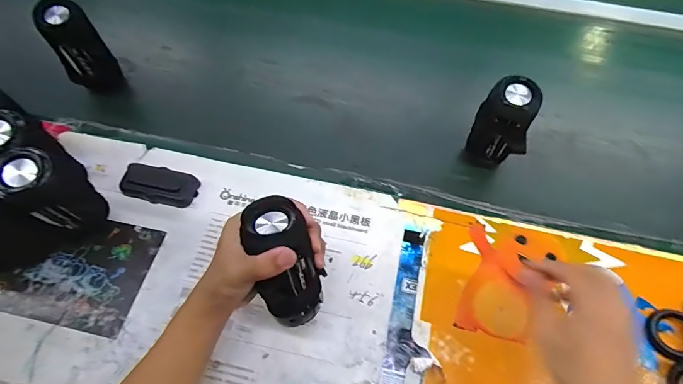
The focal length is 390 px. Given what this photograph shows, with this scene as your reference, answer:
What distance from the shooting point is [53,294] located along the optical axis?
1.684 ft

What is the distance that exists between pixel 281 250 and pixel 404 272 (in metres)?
0.222

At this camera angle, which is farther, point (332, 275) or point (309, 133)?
point (309, 133)

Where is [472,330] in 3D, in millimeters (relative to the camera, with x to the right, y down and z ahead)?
(164, 174, 494)

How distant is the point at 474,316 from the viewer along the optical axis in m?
0.502

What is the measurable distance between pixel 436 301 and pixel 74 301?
468 mm

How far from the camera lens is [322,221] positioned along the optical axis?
1.840ft

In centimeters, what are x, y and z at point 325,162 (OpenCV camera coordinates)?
(-2.9, -5.4, 71.5)

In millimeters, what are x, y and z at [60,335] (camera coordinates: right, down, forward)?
(-348, 178, 489)

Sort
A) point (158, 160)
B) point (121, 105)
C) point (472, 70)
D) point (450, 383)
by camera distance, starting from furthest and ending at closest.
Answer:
point (472, 70) > point (121, 105) > point (158, 160) > point (450, 383)

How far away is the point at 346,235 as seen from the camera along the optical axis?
0.554 m

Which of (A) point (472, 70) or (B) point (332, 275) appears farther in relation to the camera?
(A) point (472, 70)

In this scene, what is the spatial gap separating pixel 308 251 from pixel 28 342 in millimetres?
374

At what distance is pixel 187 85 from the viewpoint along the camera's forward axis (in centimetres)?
80.4

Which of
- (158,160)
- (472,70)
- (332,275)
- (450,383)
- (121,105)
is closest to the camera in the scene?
(450,383)

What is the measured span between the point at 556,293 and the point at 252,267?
0.294 meters

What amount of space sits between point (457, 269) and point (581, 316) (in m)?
0.186

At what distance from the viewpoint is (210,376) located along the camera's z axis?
46.5 centimetres

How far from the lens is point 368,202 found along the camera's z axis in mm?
578

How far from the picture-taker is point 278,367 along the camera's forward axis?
0.469m

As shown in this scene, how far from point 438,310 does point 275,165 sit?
0.316m

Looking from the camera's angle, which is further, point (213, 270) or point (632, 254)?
point (632, 254)

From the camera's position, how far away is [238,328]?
493mm
